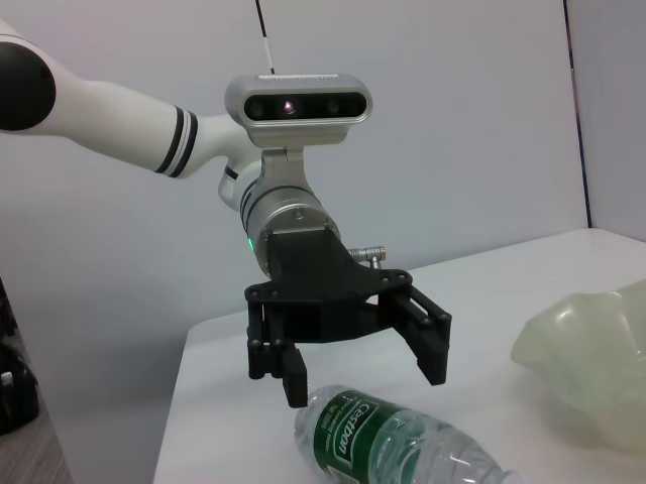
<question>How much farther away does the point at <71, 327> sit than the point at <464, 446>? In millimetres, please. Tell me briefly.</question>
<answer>Roughly 468 mm.</answer>
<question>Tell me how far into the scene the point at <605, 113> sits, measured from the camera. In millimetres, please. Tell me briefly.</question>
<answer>Estimated at 808 mm.</answer>
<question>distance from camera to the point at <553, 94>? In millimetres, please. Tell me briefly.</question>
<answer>855 mm.</answer>
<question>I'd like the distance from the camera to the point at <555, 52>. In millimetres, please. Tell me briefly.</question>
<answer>Depth: 841 mm.</answer>
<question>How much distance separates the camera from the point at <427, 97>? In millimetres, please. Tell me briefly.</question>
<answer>841 mm.</answer>
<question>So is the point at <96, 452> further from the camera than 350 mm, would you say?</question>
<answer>yes</answer>
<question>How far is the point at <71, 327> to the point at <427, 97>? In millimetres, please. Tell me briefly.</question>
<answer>I'd say 574 mm.</answer>
